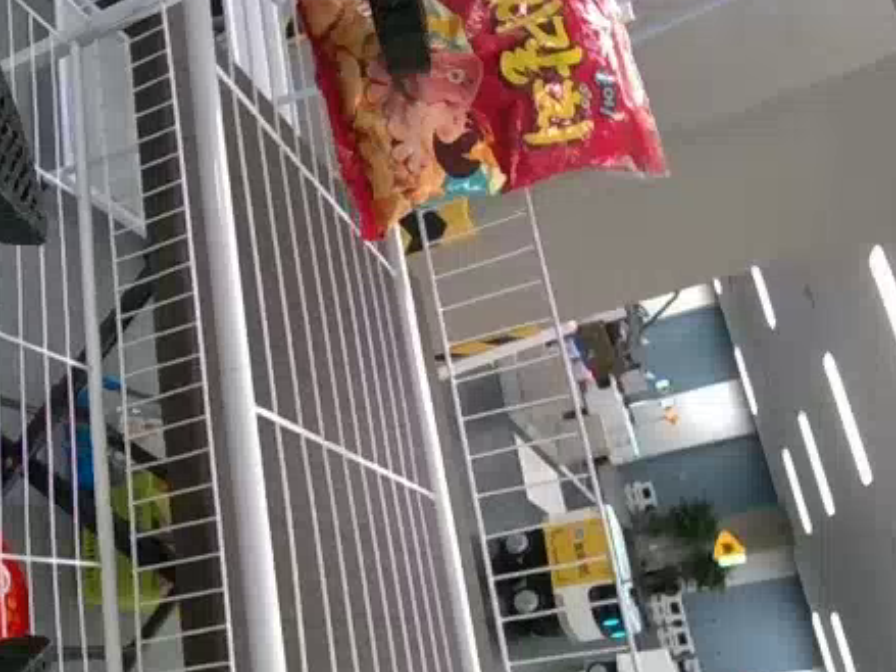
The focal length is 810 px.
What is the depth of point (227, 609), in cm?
57.7
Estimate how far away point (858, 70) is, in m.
1.456
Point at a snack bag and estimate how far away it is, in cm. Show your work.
Position in the image: (543, 99)
Endpoints: (332, 119), (629, 52)
Apparent size = √((629 − 332)² + (119 − 52)²) = 304 px
True size ≈ 19.9 cm
Depth = focal length × true size / apparent size = 810 × 19.9 / 304 = 53.0 cm
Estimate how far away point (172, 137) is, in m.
0.695
